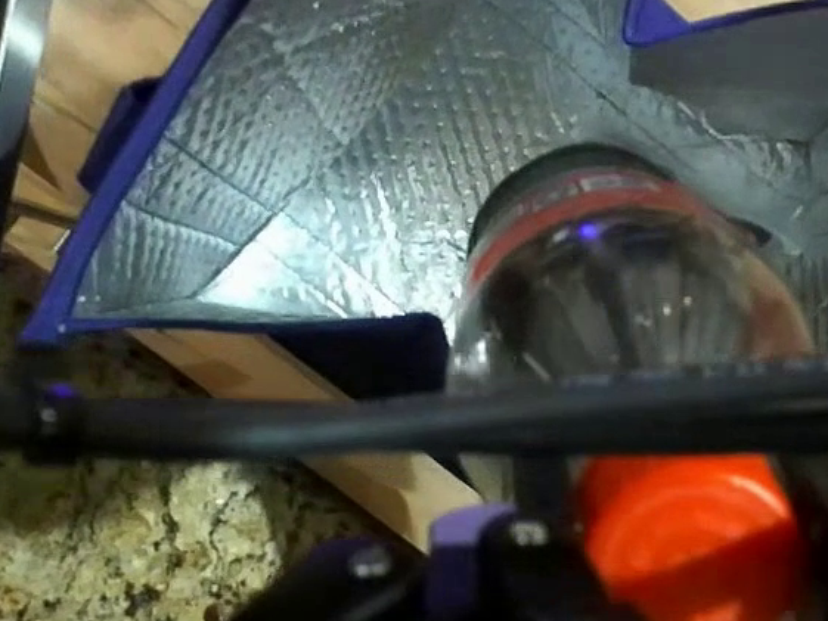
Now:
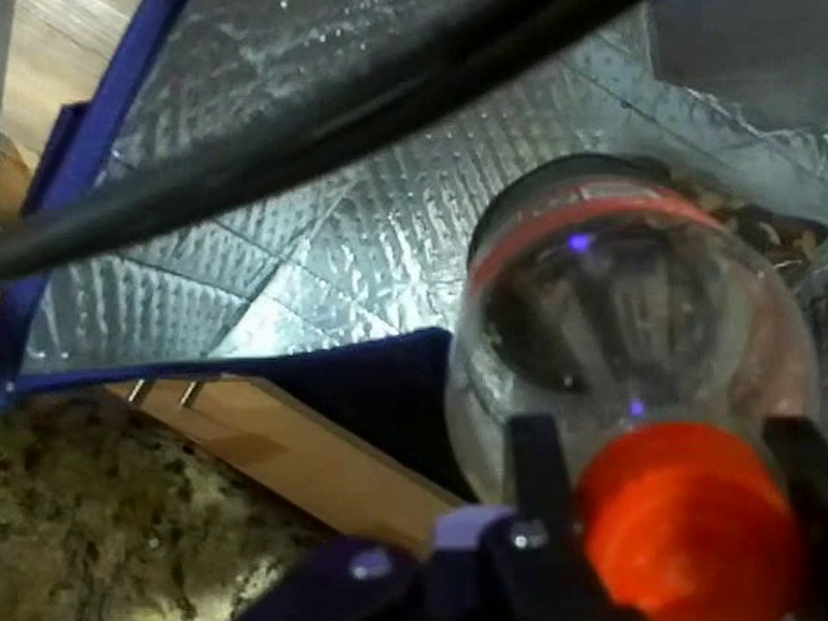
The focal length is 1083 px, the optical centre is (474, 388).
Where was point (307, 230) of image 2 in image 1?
[300, 188]
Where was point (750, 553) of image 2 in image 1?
moved
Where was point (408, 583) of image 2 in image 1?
on the gripper
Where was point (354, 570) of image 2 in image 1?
on the gripper
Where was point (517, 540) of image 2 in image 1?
on the gripper
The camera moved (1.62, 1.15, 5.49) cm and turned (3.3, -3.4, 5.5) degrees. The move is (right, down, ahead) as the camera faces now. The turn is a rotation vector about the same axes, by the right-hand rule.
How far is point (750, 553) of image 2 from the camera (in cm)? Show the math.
Match in image 1: it moved, so can't triangulate
Estimated depth ≈ 13.8 cm
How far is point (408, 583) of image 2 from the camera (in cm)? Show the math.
Match in image 1: it moves with the camera, so can't triangulate
Estimated depth ≈ 11.9 cm
